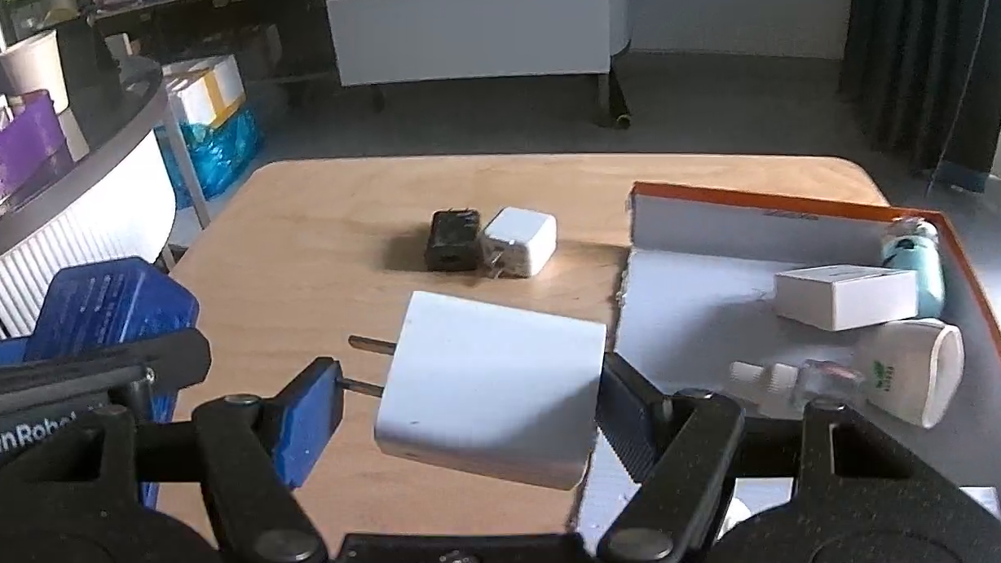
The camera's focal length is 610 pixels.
Were the wrist camera rolled upside down about its lens axis, would the white cup show up to the left or right of the smaller white adapter seen at (522, 239)? Answer: left
If you crop this photo from the bottom edge upward, is the small black adapter seen at (456, 239) the last of the two to be cut away, compared with the white cup? Answer: yes
From the camera's view, to catch the white cup before it topples sideways into the smaller white adapter seen at (522, 239), put the support on its left or right side? Answer: left
If an object sitting exactly at the photo's centre swapped places with the orange-rimmed cardboard tray seen at (744, 203), which way would that object move, left or right? Answer: right
If you stood behind the camera looking the way it points, which hand would be on the side of the orange-rimmed cardboard tray seen at (744, 203): left or right? Answer: right
